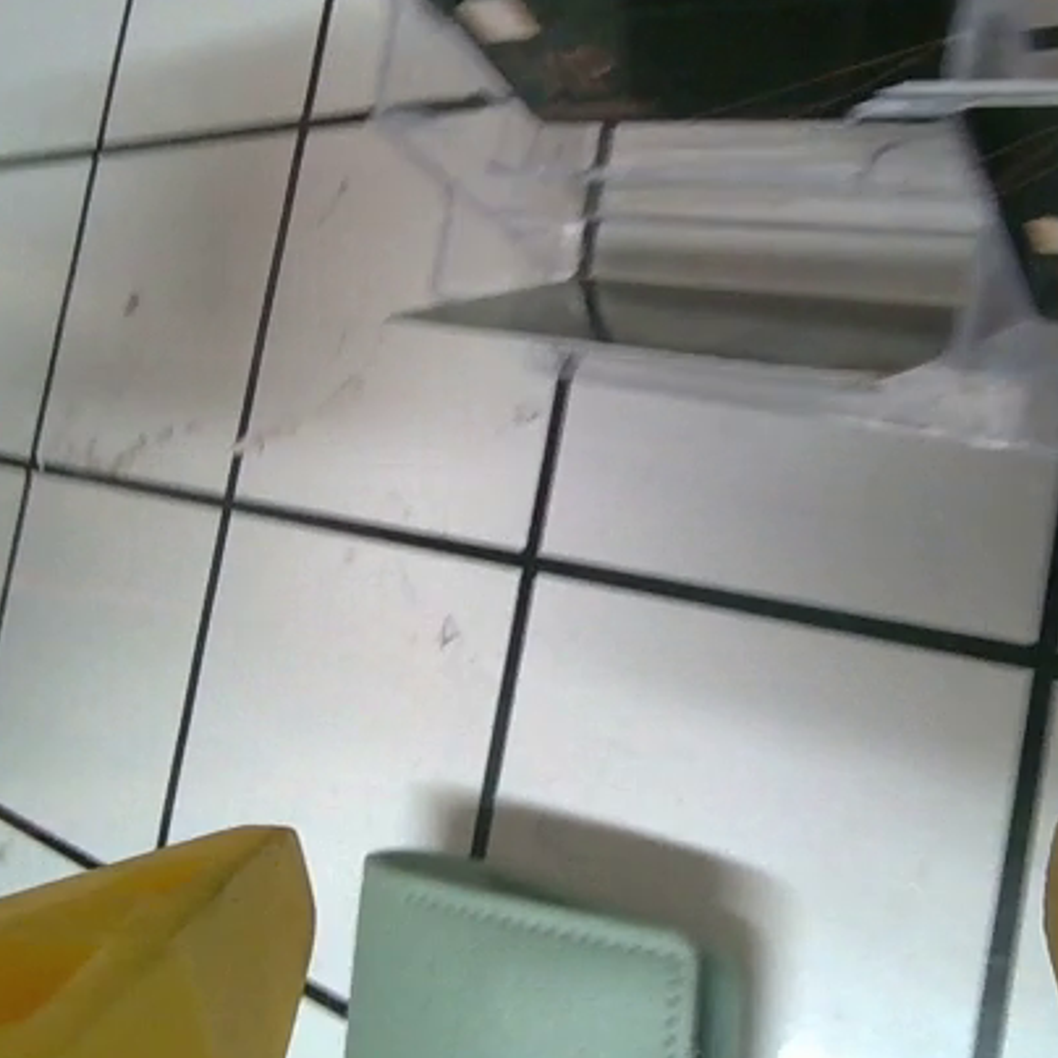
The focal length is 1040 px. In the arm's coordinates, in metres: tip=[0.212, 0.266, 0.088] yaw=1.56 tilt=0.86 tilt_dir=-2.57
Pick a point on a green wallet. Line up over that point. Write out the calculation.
Green wallet: at (504, 996)
Where the gripper would land: (948, 813)
Offset right in the picture ≈ -0.072 m
Offset up in the picture ≈ -0.031 m
Picture right, in the arm's axes = (cos(yaw), sin(yaw)) = (cos(1.56), sin(1.56)) = (0.011, 1.000)
Picture up, in the arm's axes = (-sin(yaw), cos(yaw)) = (-1.000, 0.011)
Move = offset right · picture right + offset up · picture up = -0.072 · (0.011, 1.000) + (-0.031) · (-1.000, 0.011) = (0.030, -0.072) m
New position = tip + move = (0.212, 0.266) + (0.030, -0.072) = (0.242, 0.194) m
Length of the move = √(0.030² + (-0.072)²) = 0.078 m
Lined up to begin with (within 0.02 m)? 0.078 ≥ 0.02, so no
